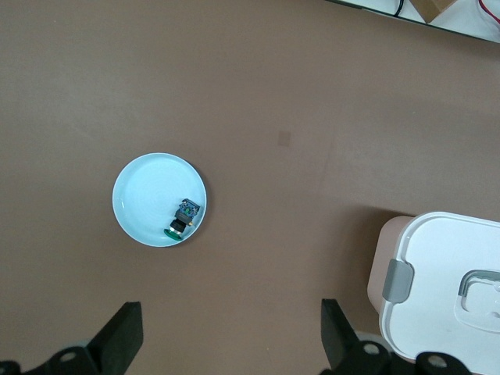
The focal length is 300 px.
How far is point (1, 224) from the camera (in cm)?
61.0
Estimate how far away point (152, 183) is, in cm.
60.4
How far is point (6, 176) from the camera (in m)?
0.606
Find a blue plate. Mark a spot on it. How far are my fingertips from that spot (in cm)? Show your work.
Where the fingertips would meet: at (233, 305), depth ≈ 16.4 cm
Blue plate: at (144, 198), depth ≈ 60.5 cm
Forward = object depth - fingertip depth = 60.5 - 16.4 = 44.1 cm
Right of the fingertips ≈ -20.6 cm
Down from the fingertips ≈ -4.6 cm
Distance = √(forward² + right² + down²) = √(44.1² + (-20.6)² + (-4.6)²) = 48.9 cm
